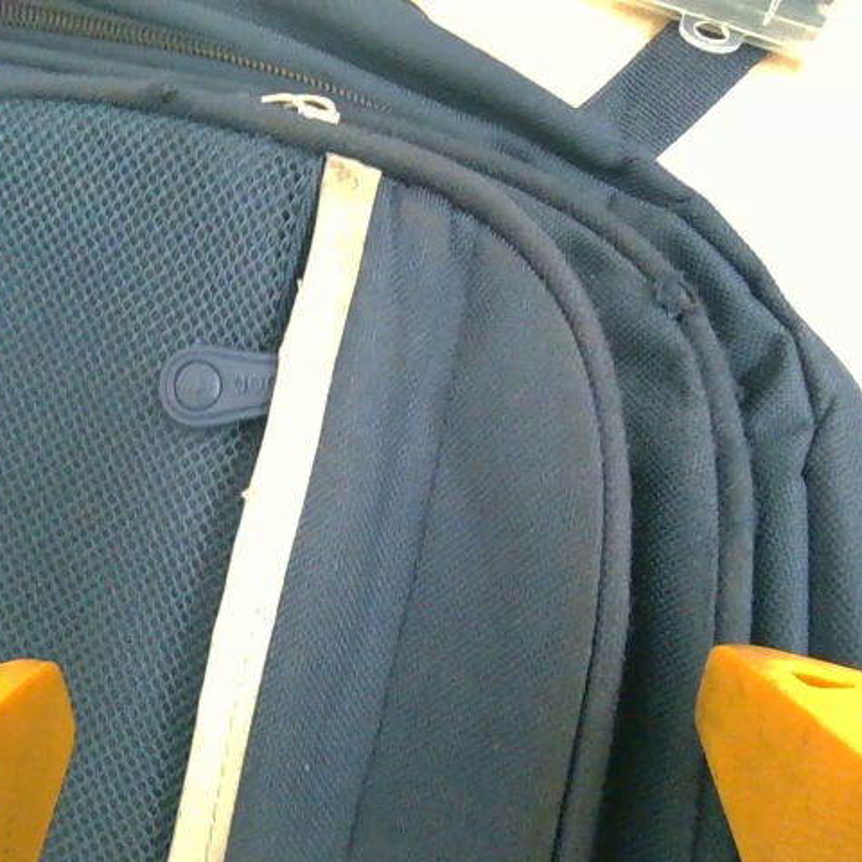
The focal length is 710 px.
To get my fingers lined up with the backpack near 295,378, which way and how far do I move sideways? I need it in mm.
Answer: left 15
In the image, to point at the backpack near 295,378, up or down for the end effector?
Answer: up
How far ahead of your fingertips is the backpack near 295,378, counting only the way the gripper faces? I need it in mm. Just the number.
Answer: 39
